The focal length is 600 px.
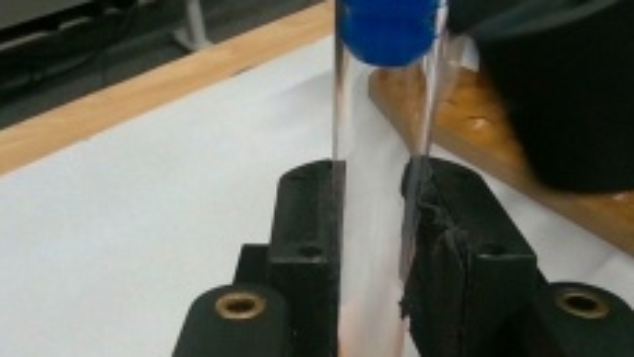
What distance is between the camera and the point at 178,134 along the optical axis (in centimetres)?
41.2

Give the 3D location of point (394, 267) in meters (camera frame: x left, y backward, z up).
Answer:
(-0.011, -0.082, -0.012)

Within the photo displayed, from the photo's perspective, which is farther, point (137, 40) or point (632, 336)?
point (137, 40)

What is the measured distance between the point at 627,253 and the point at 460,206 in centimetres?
25.0

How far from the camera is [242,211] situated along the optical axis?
342mm

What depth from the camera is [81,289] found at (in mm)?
304

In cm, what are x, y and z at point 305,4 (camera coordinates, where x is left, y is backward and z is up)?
(4.1, -223.4, 64.2)

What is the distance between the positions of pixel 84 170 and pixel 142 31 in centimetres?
185.2

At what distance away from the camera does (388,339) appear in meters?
0.09

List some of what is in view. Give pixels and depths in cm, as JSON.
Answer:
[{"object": "tube", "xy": [383, 203], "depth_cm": 7.6}]

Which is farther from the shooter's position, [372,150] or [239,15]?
[239,15]

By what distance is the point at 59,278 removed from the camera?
31.2 centimetres

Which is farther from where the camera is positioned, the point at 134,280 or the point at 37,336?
the point at 134,280

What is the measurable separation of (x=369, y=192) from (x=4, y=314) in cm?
27.9

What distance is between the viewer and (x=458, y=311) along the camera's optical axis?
77 mm

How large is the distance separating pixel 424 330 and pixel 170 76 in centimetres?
47.2

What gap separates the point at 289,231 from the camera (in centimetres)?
8.4

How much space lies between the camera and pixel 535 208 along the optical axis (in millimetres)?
326
